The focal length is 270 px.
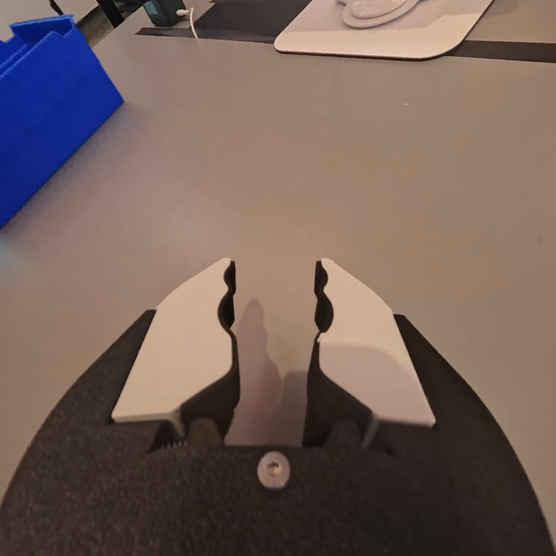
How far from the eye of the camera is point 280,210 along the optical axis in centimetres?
23.6

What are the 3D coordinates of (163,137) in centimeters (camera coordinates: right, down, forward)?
(-14.4, -17.7, 34.8)

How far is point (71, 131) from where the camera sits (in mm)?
390

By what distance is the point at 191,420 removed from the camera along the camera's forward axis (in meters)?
0.064

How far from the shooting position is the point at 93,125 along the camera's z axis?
1.347 ft

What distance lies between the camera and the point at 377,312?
0.306 feet

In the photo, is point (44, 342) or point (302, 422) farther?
point (44, 342)

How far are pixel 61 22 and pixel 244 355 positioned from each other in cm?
51.5

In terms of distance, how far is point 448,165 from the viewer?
8.14 inches

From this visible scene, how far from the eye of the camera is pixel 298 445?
153 millimetres

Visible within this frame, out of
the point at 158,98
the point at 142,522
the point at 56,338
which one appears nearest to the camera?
the point at 142,522

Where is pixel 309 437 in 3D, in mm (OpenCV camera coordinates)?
(18, 91, 153)

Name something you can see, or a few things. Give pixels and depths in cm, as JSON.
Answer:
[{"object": "white rounded board", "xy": [408, 24], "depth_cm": 29.3}, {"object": "grey tabletop", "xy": [338, 168], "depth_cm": 23.8}, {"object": "blue bin", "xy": [29, 126], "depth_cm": 34.8}]

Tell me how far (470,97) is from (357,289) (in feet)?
0.777

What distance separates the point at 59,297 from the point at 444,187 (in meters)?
0.355

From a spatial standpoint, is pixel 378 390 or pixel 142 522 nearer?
pixel 142 522

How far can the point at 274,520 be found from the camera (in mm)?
43

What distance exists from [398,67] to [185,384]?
0.344 m
